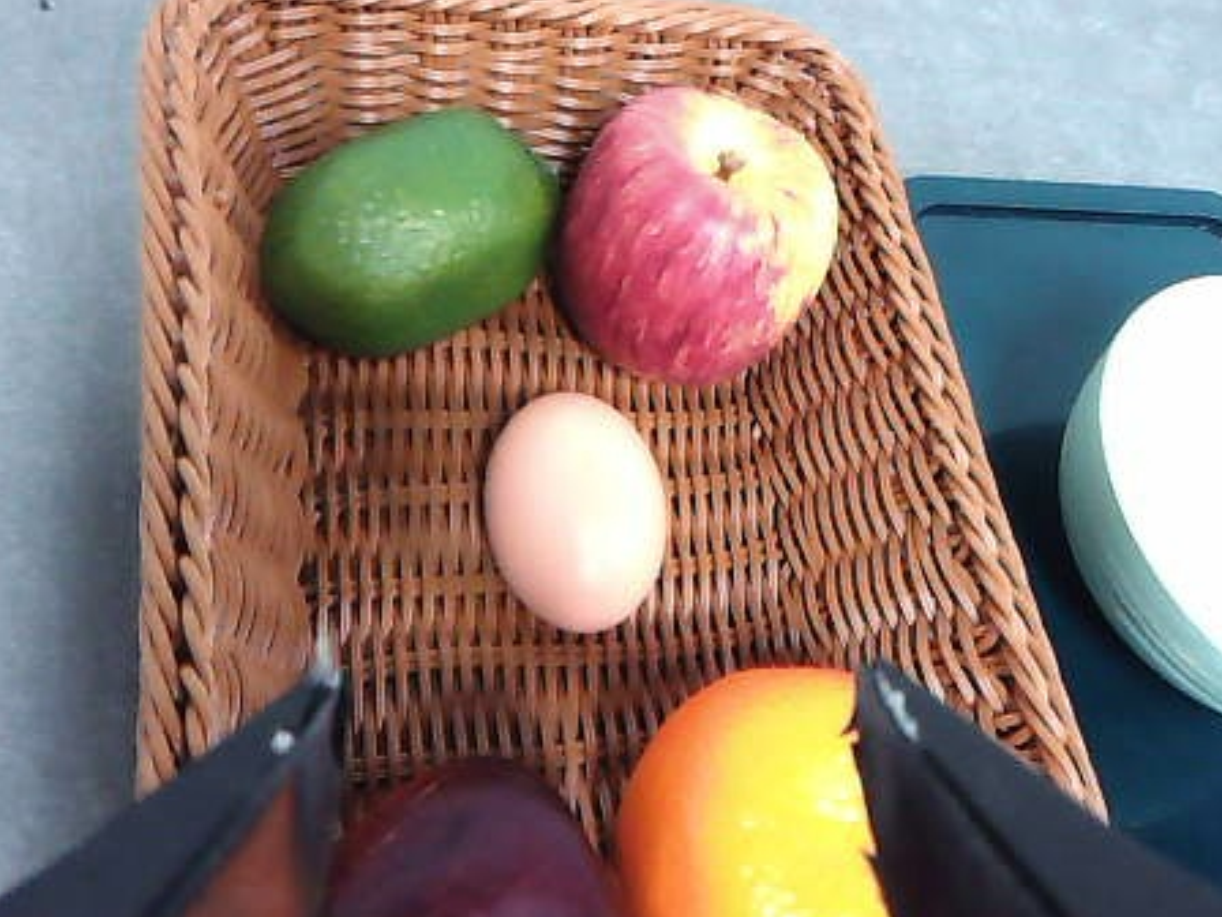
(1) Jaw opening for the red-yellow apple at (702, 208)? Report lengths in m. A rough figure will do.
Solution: 0.07 meters
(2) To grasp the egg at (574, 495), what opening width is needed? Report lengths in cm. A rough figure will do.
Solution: 4 centimeters
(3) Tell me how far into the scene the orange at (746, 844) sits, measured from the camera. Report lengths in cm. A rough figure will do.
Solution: 25 centimeters
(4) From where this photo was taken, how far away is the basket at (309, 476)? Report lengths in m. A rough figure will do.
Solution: 0.31 meters
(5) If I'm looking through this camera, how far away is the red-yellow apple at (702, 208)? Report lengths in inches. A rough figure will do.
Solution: 12 inches
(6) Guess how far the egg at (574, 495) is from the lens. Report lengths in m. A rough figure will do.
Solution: 0.29 meters
